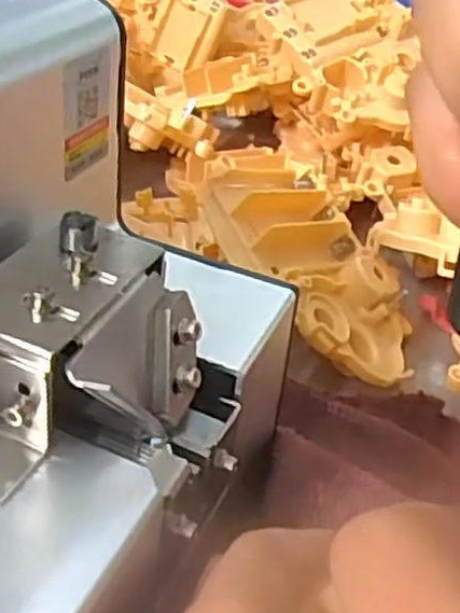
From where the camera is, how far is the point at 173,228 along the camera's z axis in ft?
1.128

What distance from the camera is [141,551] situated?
14.2 cm

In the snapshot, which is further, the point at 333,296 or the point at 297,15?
the point at 297,15

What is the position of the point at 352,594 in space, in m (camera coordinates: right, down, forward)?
(0.017, 0.039, 0.114)

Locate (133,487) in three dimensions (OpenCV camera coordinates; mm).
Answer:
(-18, 33, 150)

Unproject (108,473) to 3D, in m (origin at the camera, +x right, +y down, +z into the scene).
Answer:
(-0.023, 0.031, 0.152)

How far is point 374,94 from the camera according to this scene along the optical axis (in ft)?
1.217

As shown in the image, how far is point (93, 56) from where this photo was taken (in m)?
0.179

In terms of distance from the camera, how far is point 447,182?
11.7 centimetres

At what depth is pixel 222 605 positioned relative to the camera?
121 millimetres

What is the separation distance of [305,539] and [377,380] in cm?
14.3

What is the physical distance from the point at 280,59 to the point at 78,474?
0.287m

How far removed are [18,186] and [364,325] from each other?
0.538 ft

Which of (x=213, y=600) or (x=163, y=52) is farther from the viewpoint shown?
(x=163, y=52)

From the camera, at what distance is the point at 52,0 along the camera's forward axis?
0.605 ft

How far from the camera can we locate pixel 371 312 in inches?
12.10

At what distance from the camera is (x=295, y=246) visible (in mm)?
323

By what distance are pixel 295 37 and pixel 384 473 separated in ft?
0.738

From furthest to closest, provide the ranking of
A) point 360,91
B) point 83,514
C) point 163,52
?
point 163,52 > point 360,91 > point 83,514

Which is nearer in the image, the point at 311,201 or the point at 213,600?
the point at 213,600

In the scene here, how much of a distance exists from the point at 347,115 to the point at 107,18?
195 mm

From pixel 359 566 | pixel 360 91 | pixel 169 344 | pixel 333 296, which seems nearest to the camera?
pixel 359 566

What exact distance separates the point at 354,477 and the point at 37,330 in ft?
0.323
